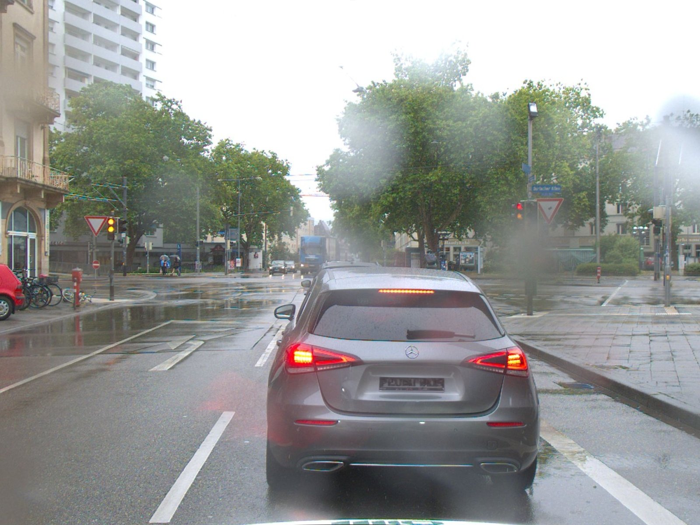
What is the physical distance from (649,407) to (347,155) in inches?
2484

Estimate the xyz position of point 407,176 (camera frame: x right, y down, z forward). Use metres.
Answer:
(5.07, -7.20, 61.75)

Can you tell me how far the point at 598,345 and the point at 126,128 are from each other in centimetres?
7316

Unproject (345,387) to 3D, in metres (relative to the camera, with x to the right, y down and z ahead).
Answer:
(-0.02, 0.70, 4.14)

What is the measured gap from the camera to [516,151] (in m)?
59.9

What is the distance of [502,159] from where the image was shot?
63.8 m

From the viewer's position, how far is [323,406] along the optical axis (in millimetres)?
4148

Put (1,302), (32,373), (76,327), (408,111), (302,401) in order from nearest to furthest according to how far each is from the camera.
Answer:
(302,401)
(32,373)
(1,302)
(76,327)
(408,111)

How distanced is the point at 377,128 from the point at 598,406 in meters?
56.1

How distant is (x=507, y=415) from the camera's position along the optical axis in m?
4.14

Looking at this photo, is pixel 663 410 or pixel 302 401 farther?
pixel 663 410

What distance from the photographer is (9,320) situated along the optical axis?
1844cm

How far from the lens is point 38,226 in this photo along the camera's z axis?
34620mm

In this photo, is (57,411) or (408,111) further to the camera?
(408,111)

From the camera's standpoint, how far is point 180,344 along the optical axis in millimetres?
13026

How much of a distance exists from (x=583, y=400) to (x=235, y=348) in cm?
648

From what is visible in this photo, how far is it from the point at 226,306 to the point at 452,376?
68055 millimetres

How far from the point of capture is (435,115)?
61.2 m

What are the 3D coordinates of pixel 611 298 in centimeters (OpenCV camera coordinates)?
(993, 130, 2679)

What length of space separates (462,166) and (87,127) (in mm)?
43604

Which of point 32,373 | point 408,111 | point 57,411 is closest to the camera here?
point 57,411

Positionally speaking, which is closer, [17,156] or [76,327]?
[76,327]

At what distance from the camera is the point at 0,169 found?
96.7 ft
